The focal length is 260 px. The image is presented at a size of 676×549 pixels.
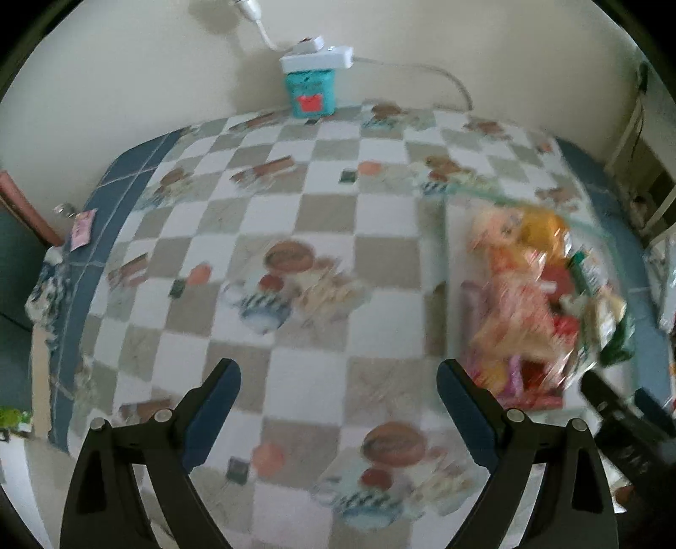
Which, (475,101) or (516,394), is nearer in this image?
(516,394)

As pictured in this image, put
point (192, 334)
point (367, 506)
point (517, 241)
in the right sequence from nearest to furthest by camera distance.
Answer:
point (367, 506) < point (517, 241) < point (192, 334)

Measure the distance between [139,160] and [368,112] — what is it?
1.679 feet

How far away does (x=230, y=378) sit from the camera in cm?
9.9

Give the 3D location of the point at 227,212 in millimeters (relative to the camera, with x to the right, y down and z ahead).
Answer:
(-138, -98, 297)

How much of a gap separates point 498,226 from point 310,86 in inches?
13.80

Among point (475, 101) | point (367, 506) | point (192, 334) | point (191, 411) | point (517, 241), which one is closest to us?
point (191, 411)

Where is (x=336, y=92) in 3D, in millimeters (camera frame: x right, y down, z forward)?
(-2, -380, 394)

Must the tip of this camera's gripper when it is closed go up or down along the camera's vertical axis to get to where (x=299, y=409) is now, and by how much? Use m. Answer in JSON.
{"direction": "down", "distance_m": 0.064}

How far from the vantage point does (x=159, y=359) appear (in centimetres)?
22.1

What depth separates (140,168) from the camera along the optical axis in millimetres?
394

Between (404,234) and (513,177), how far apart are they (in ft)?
0.740

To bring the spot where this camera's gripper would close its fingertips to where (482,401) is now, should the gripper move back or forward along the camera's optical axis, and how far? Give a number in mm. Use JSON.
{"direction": "back", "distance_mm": 56}

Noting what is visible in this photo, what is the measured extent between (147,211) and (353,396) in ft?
1.324

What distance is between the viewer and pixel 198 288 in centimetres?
25.3

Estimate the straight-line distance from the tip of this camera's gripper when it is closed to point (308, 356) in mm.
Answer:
92

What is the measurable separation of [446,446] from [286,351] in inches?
6.38

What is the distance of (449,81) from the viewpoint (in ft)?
1.103

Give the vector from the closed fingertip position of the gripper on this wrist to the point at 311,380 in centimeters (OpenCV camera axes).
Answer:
(-2.2, 4.1, 7.7)

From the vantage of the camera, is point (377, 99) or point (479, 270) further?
point (377, 99)

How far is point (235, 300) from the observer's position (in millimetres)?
244

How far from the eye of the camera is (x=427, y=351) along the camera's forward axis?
0.210 meters

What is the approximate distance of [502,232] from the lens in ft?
0.646

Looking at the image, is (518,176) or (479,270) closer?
(479,270)

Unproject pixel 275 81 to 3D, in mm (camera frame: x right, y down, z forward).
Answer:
(-119, -400, 368)

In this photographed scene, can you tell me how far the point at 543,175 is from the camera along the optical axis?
297mm

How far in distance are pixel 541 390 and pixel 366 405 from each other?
15.2 cm
